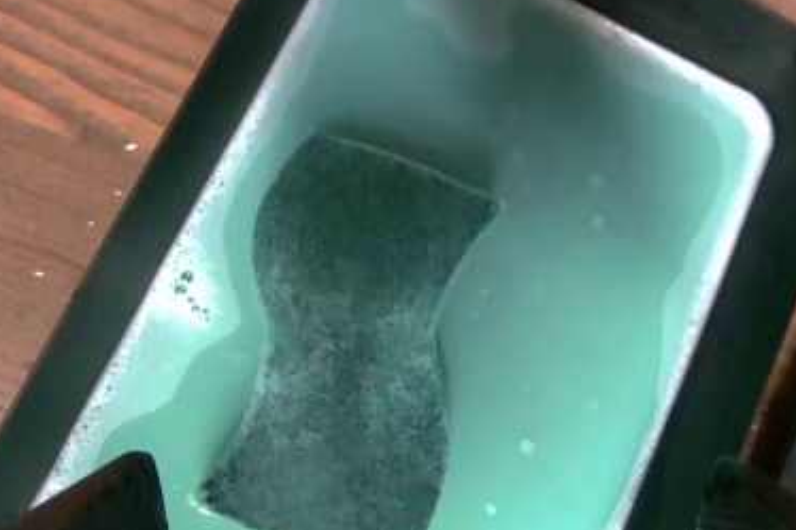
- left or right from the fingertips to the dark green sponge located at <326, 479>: left
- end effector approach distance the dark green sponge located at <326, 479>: 7.1 cm
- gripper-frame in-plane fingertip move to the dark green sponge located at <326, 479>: left 2.9 cm and down 6.8 cm
